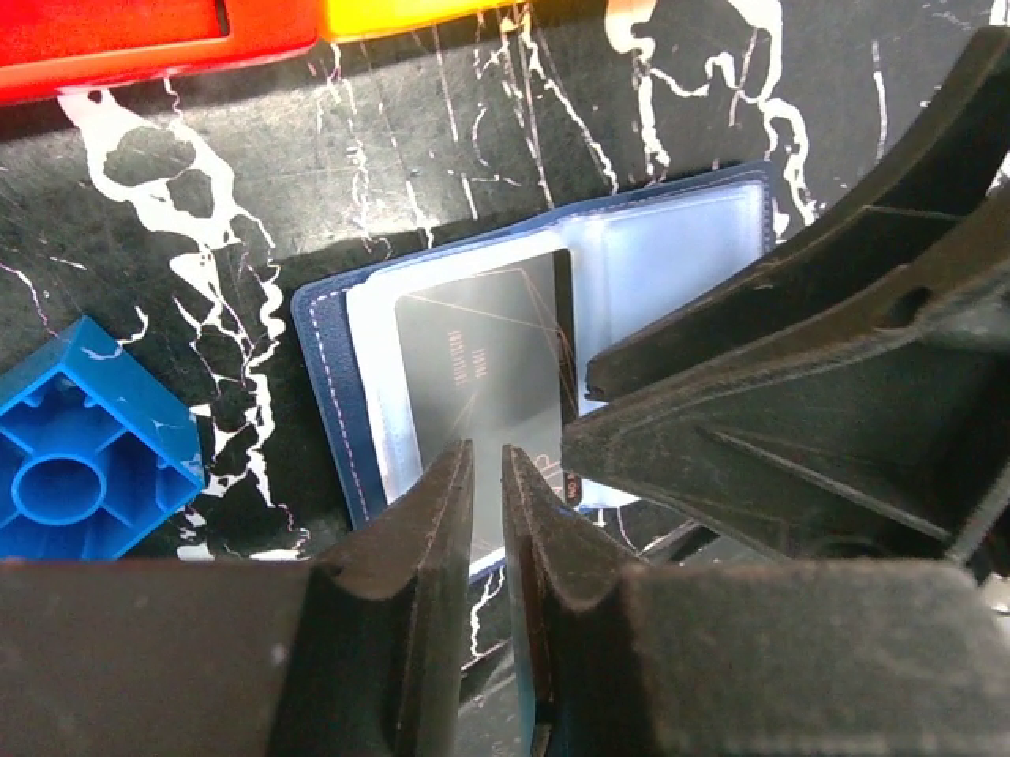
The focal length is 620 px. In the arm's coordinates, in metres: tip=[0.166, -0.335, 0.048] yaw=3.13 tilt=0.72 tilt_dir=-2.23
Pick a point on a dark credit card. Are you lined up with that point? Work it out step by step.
Dark credit card: pixel (475, 371)
Going straight down, the gripper lands at: (446, 426)
Gap right in the image ≈ 0.009 m
Gap up in the image ≈ 0.014 m
Image right, in the arm's axes = (cos(yaw), sin(yaw)) = (cos(3.13), sin(3.13)) = (-1.000, 0.012)
Image up, in the arm's axes = (-sin(yaw), cos(yaw)) = (-0.012, -1.000)
Move = gap right × image right + gap up × image up = 0.009 × (-1.000, 0.012) + 0.014 × (-0.012, -1.000) = (-0.009, -0.014) m
Goal = tip + move = (0.166, -0.335) + (-0.009, -0.014) = (0.157, -0.349) m
Distance to move = √((-0.009)² + (-0.014)²) = 0.017 m
Lined up (within 0.02 m)? 0.017 < 0.02, so yes
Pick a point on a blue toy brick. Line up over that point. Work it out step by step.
Blue toy brick: pixel (79, 450)
Going straight down, the gripper lands at: (446, 426)
Gap right in the image ≈ -0.080 m
Gap up in the image ≈ 0.020 m (measured parallel to the ground, though from here the point appears below the landing spot)
Image right, in the arm's axes = (cos(yaw), sin(yaw)) = (cos(3.13), sin(3.13)) = (-1.000, 0.012)
Image up, in the arm's axes = (-sin(yaw), cos(yaw)) = (-0.012, -1.000)
Move = gap right × image right + gap up × image up = -0.080 × (-1.000, 0.012) + 0.020 × (-0.012, -1.000) = (0.080, -0.021) m
Goal = tip + move = (0.166, -0.335) + (0.080, -0.021) = (0.246, -0.356) m
Distance to move = √(0.080² + (-0.021)²) = 0.083 m
Lined up already (within 0.02 m)? 0.083 ≥ 0.02, so no
